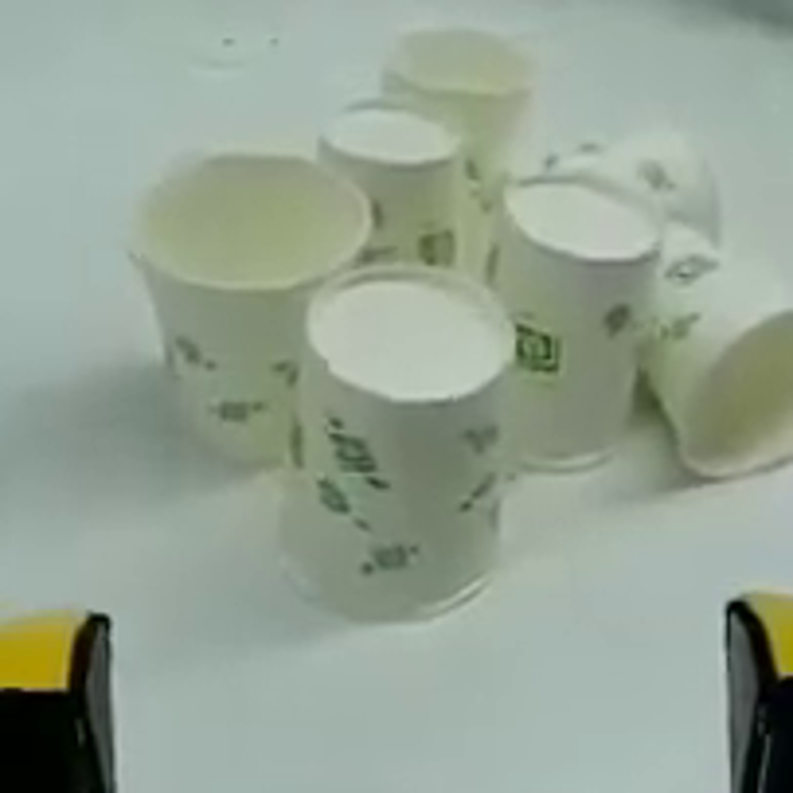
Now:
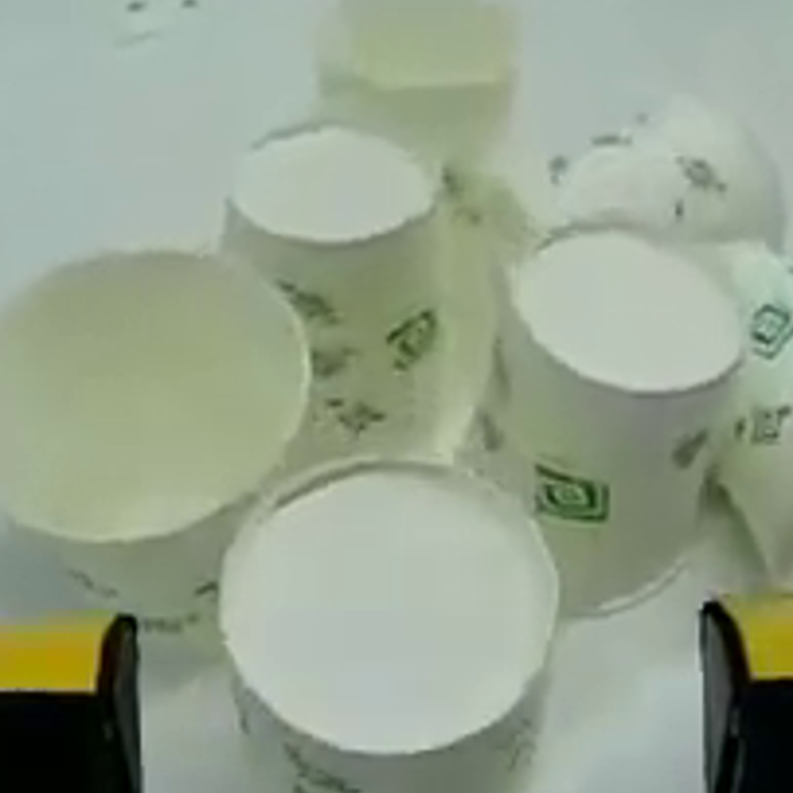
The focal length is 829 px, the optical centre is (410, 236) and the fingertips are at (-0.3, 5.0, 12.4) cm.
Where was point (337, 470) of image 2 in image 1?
[378, 273]
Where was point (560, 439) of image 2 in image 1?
[529, 299]
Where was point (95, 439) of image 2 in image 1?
[220, 245]
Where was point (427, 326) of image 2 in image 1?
[446, 243]
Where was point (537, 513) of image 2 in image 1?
[511, 333]
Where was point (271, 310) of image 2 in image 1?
[345, 191]
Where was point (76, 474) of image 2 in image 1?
[206, 260]
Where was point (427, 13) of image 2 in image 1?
[464, 45]
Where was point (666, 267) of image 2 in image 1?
[616, 209]
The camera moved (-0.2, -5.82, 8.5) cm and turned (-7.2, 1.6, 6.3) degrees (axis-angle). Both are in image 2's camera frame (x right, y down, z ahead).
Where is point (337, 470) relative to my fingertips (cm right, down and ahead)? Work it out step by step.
Same point in image 1: (378, 273)
Lens distortion: small
Without the rotation = (378, 273) rotated by (7.2, -1.6, -6.3) degrees = (353, 173)
Shift in y = 173 − 470 = -297 px
Pixels from centre = 173 − 236 = -63 px
Depth = (focal length × move down − pixels from centre × move ahead) / shift = (829 × (-5.82) − (-63) × 8.5) / (-297) = (-4824.78 − (-535.5)) / (-297) = -4289.28 / (-297) = 14.4 cm
Right of the camera = (x − centre x) × depth / focal length = (337 − 410) × 14.4 / 829 = -1.3 cm
Down from the camera = (y − centre y) × depth / focal length = (470 − 236) × 14.4 / 829 = 4.1 cm
From the fingertips = (right, down, depth) − fingertips = (-1.3, 4.1, 14.4) − (-0.3, 5.0, 12.4) = (-1.0, -0.9, 2.0) cm
Between the fingers? no
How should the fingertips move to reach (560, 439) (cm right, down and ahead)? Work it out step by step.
Same point in image 1: (529, 299)
Lens distortion: small
Without the rotation = (529, 299) rotated by (7.2, -1.6, -6.3) degrees = (506, 183)
Shift in y = 183 − 439 = -256 px
Pixels from centre = 183 − 236 = -53 px
Depth = (focal length × move down − pixels from centre × move ahead) / shift = (829 × (-5.82) − (-53) × 8.5) / (-256) = (-4824.78 − (-450.5)) / (-256) = -4374.28 / (-256) = 17.1 cm
Right of the camera ≈ 3.2 cm
Down from the camera ≈ 4.3 cm
From the fingertips = (right, down, depth) − fingertips = (3.2, 4.3, 17.1) − (-0.3, 5.0, 12.4) = (3.5, -0.7, 4.7) cm
Between the fingers? no
